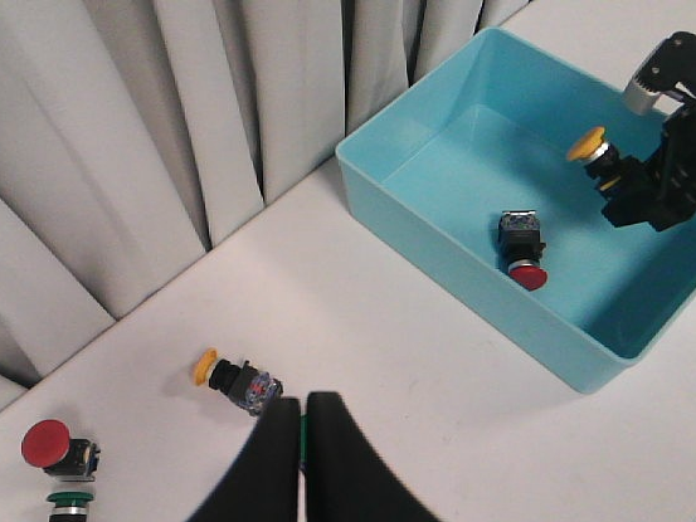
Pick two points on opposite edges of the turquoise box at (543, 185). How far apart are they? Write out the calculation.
Real size ≈ 24.6 cm
Edge pixels: (457, 296), (617, 90)
Apparent size = √((617 − 457)² + (296 − 90)²) = 261 px
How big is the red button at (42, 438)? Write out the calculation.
Real size ≈ 3.5 cm
Edge pixels: (34, 426), (57, 460)
Apparent size = √((57 − 34)² + (460 − 426)²) = 41 px
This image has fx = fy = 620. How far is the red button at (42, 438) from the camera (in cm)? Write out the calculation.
Depth = focal length × real size ÷ apparent size = 620 × 3.5 ÷ 41 = 52.9 cm
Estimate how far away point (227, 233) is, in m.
0.666
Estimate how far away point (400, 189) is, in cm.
67.6
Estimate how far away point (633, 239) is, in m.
0.619
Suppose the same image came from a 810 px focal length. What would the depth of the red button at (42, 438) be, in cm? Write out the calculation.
Depth = focal length × real size ÷ apparent size = 810 × 3.5 ÷ 41 = 69.1 cm
